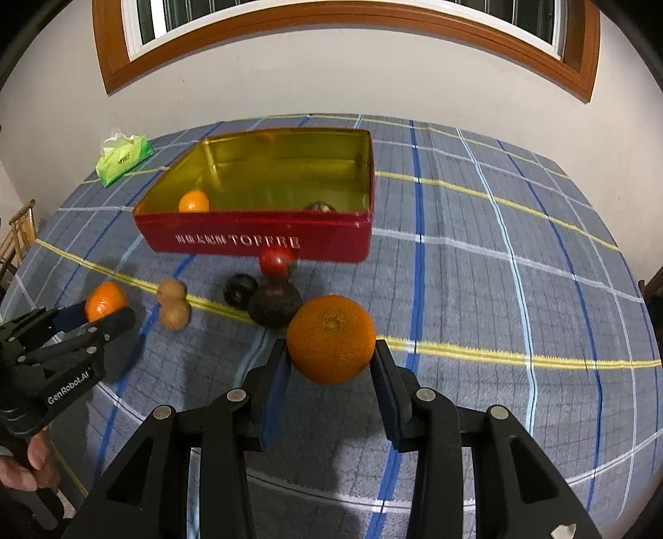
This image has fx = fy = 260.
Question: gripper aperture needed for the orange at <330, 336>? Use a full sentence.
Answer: Width-wise, the orange at <330, 336> comes in at 38 millimetres.

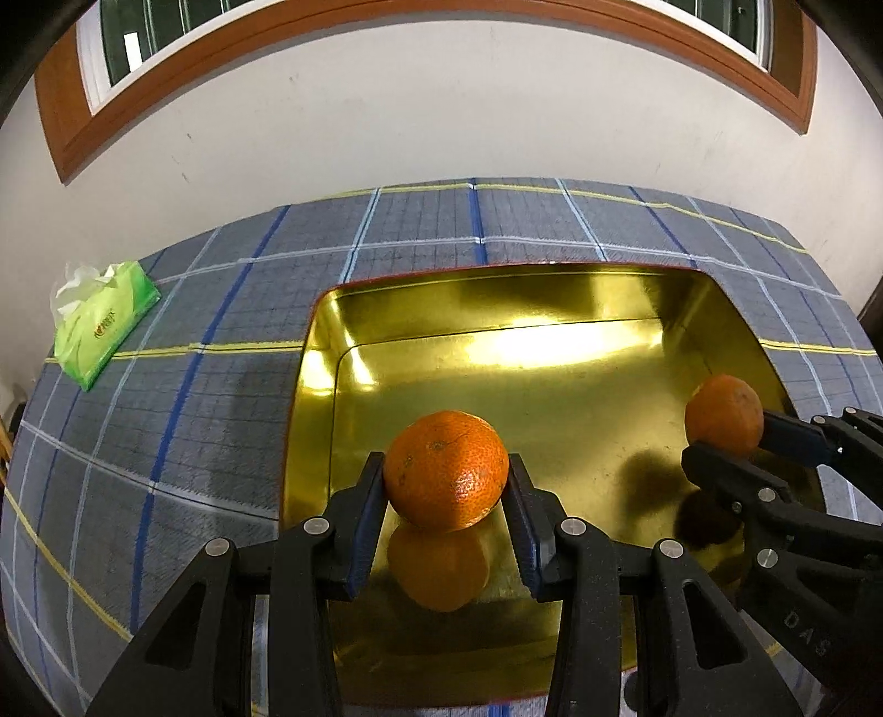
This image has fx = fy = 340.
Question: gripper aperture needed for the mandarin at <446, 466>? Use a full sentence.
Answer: Width-wise, the mandarin at <446, 466> comes in at 40 millimetres.

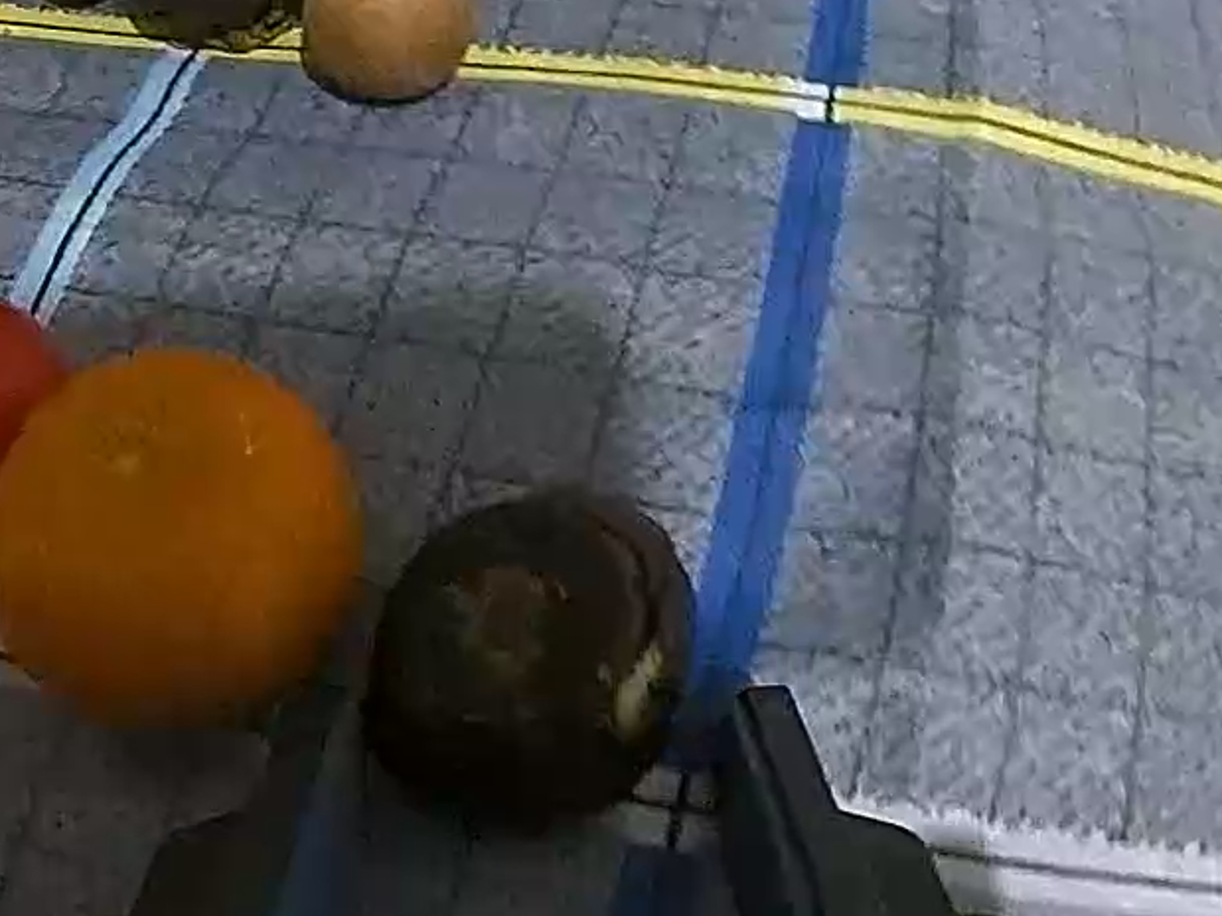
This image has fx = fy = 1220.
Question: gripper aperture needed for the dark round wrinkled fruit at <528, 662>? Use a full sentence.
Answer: Width-wise, the dark round wrinkled fruit at <528, 662> comes in at 31 millimetres.

